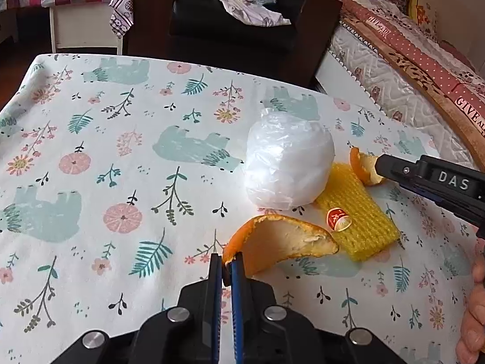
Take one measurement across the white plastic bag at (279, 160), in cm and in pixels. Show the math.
True size ≈ 5.4 cm
Opposite edges: (246, 156), (330, 167)
Size in pixels = √((330 - 246)² + (167 - 156)²) = 85 px
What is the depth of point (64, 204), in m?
0.149
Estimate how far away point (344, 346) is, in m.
0.062
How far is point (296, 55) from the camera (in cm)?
115.1
